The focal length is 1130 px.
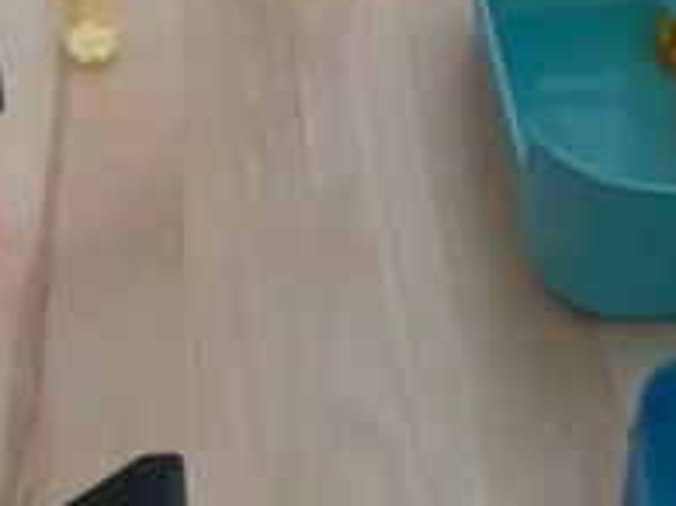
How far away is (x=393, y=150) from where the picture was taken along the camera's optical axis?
433 mm

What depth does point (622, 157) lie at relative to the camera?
42.9 cm

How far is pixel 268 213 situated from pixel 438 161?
0.069m

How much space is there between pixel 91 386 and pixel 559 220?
6.24 inches

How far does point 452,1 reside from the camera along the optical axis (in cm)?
49.2

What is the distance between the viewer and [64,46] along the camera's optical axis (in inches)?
18.49

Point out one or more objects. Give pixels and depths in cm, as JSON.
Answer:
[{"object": "teal bin", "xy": [601, 74], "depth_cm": 45.9}]

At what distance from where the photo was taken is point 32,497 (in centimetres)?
33.6

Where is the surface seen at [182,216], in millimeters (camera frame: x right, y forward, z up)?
(-57, 410, 13)

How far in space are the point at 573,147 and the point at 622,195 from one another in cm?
11.3

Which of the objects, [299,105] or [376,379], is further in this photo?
[299,105]

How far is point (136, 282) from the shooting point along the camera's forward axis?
1.280 feet

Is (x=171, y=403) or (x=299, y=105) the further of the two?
(x=299, y=105)

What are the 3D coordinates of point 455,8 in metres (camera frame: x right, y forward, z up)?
(0.051, 0.488, 0.105)

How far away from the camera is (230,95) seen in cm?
45.2

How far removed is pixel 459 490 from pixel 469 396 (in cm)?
3.4

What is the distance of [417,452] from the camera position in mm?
348
